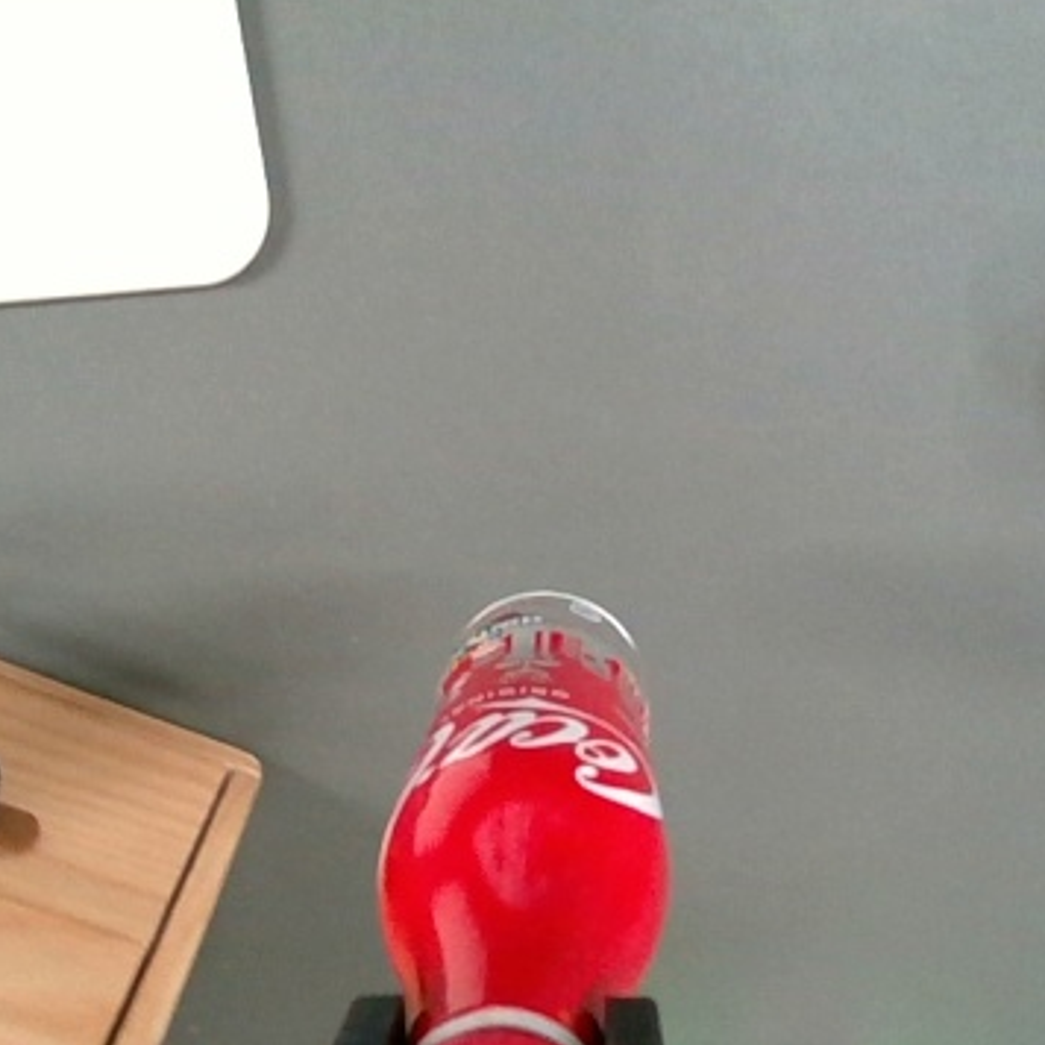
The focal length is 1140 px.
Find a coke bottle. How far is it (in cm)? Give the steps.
Pixel: (521, 849)
Edge pixels: (388, 949), (656, 949)
Span in the image = 656 - 388 = 268 px
Physical span: about 4.3 cm
Distance = focal length * physical span / span in the image = 1140 * 4.3 / 268 = 18.3 cm
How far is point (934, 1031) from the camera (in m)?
0.714
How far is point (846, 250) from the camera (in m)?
0.508
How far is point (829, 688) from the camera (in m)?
0.603
